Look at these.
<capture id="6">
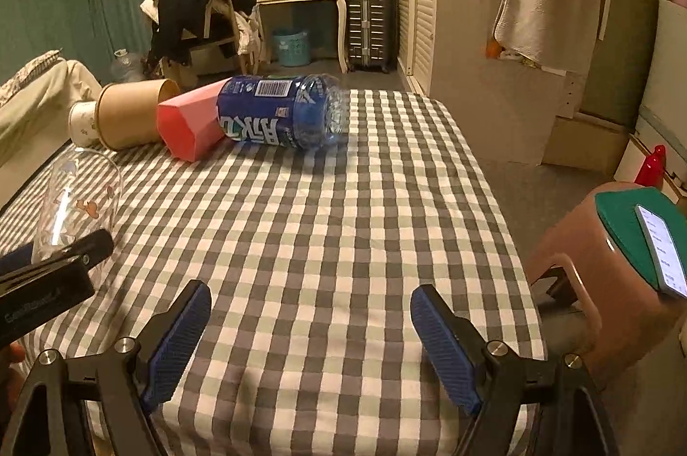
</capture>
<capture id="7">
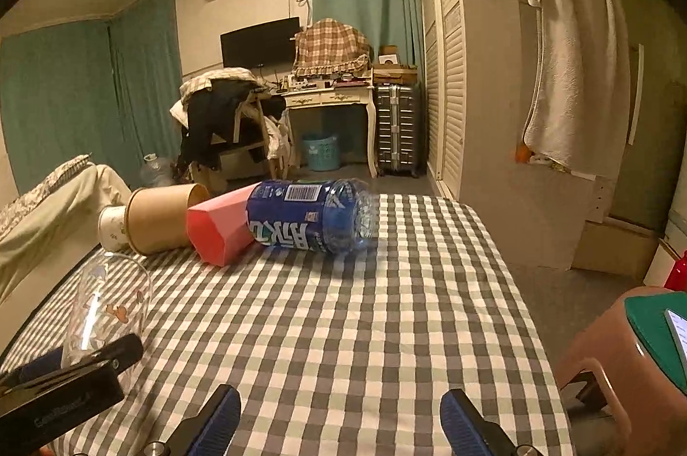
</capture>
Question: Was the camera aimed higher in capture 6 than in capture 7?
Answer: No.

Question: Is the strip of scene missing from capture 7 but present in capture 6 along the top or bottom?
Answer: Bottom.

